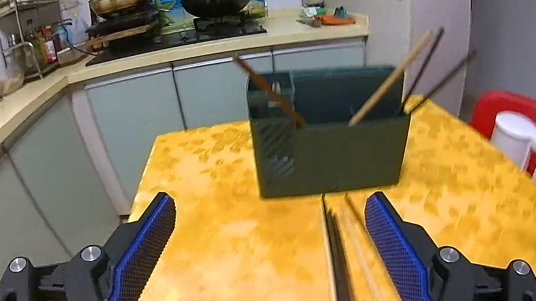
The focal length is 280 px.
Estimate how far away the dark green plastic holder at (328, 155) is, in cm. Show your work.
Actual size ≈ 17.0 cm
Edges: (324, 69), (336, 191)
Size in the image = √((336 - 324)² + (191 - 69)²) = 123 px
Distance = focal length × actual size / size in the image = 280 × 17.0 / 123 = 38.7 cm
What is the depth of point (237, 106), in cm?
107.4
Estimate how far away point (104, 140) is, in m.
1.02
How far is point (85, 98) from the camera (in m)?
0.93
